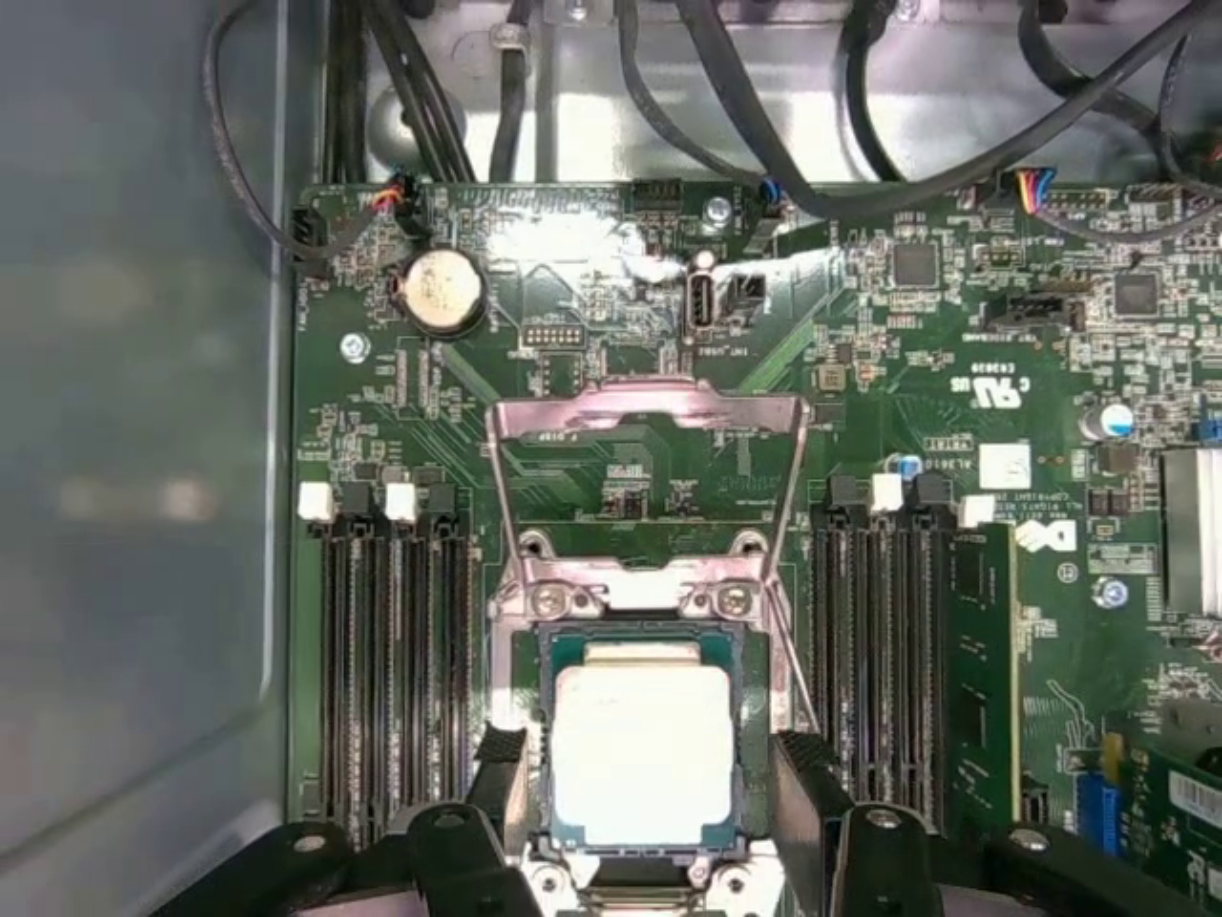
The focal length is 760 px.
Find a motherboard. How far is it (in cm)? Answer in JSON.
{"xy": [829, 478], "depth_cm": 18.1}
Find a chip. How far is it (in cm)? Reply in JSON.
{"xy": [913, 268], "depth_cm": 19.7}
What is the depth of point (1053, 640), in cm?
19.3
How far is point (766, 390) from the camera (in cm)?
19.7
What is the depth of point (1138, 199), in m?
0.198
